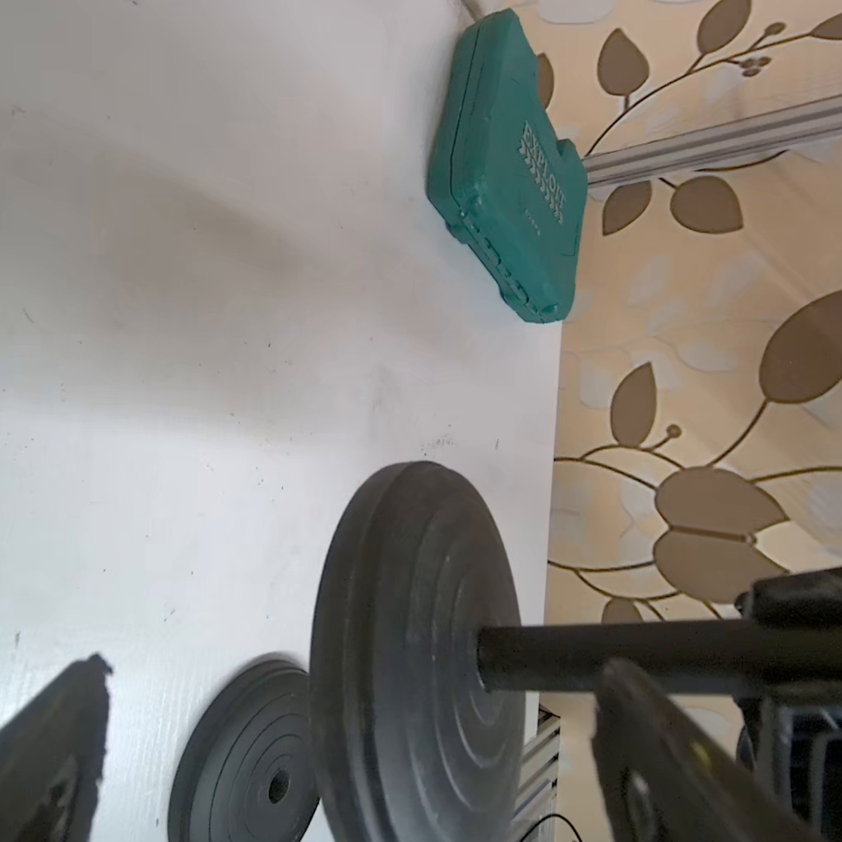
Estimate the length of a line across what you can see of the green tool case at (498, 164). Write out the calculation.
Physical size ≈ 26.6 cm
Edges: (453, 62), (566, 316)
Size in pixels = √((566 − 453)² + (316 − 62)²) = 278 px
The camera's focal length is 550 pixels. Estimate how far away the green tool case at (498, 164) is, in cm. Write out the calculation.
Distance from the camera = focal length × physical size / size in pixels = 550 × 26.6 / 278 = 52.6 cm
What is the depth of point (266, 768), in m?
0.312
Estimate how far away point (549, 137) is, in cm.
56.7
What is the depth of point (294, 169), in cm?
36.1
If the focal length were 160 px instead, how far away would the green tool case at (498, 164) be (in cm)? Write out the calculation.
Distance from the camera = focal length × physical size / size in pixels = 160 × 26.6 / 278 = 15.3 cm
